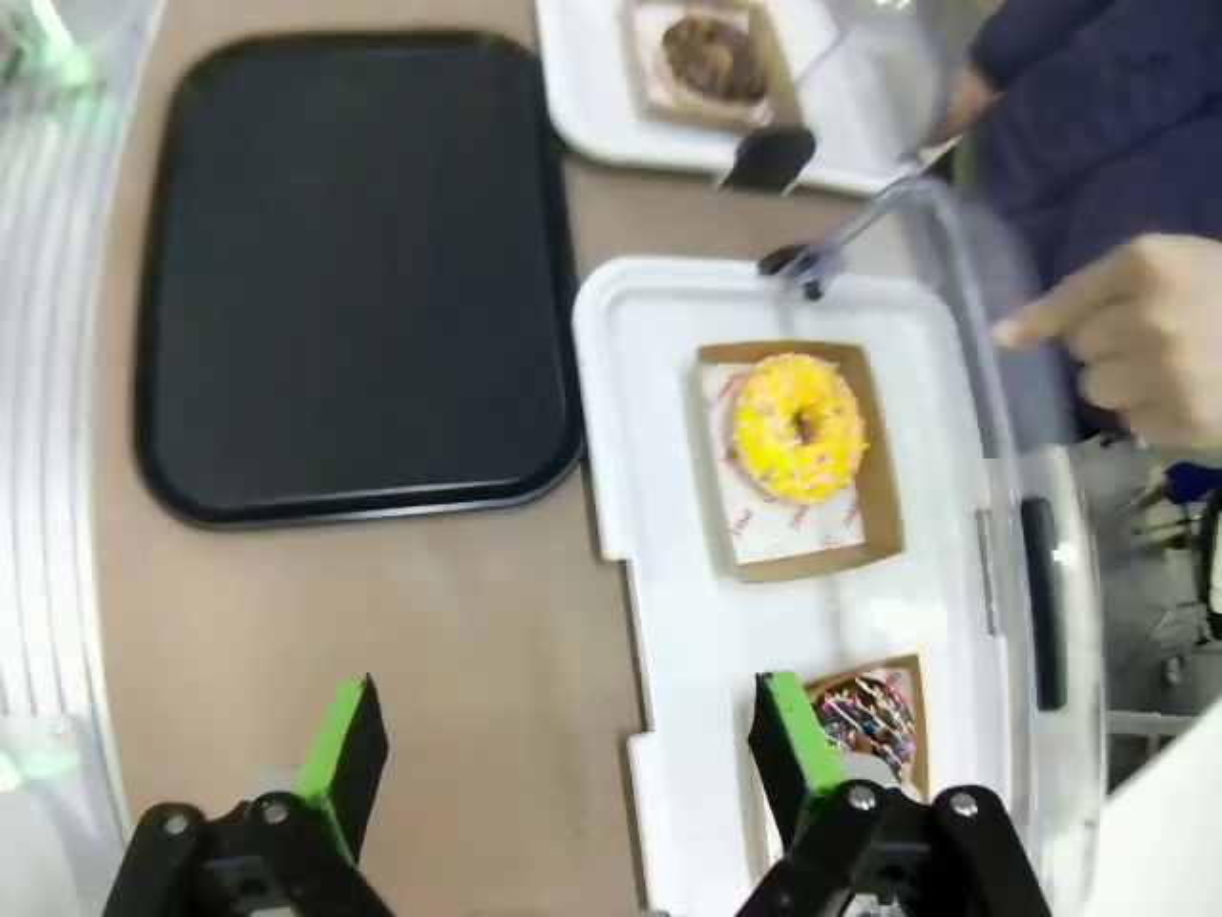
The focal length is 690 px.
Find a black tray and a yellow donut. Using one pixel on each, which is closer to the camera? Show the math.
Black tray: at (358, 300), depth: about 37.4 cm
Yellow donut: at (799, 428), depth: about 42.3 cm
Comparison: 37.4 < 42.3
Closer: black tray
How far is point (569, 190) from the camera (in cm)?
43.0
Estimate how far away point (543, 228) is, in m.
0.42
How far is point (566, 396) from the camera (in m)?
0.40
